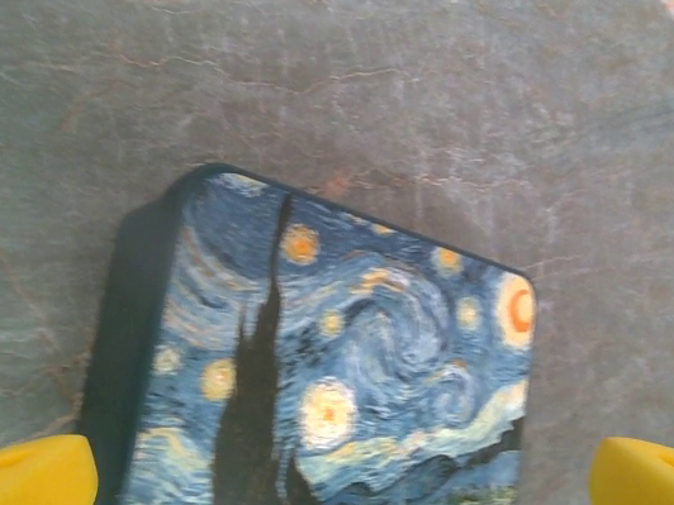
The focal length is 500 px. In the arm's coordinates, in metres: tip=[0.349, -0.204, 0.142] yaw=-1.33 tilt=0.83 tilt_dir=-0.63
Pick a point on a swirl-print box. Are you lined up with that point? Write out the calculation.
Swirl-print box: at (305, 391)
Spot straight below the gripper: (213, 411)
Offset right in the image ≈ 0.030 m
Offset up in the image ≈ 0.002 m
Image right, in the arm's axes = (cos(yaw), sin(yaw)) = (cos(-1.33), sin(-1.33)) = (0.238, -0.971)
Image up, in the arm's axes = (-sin(yaw), cos(yaw)) = (0.971, 0.238)
Move = offset right · image right + offset up · image up = 0.030 · (0.238, -0.971) + 0.002 · (0.971, 0.238) = (0.009, -0.029) m
Goal = tip + move = (0.349, -0.204) + (0.009, -0.029) = (0.358, -0.233) m
Length of the move = √(0.009² + (-0.029)²) = 0.030 m
Lined up (within 0.02 m)? 0.030 ≥ 0.02, so no
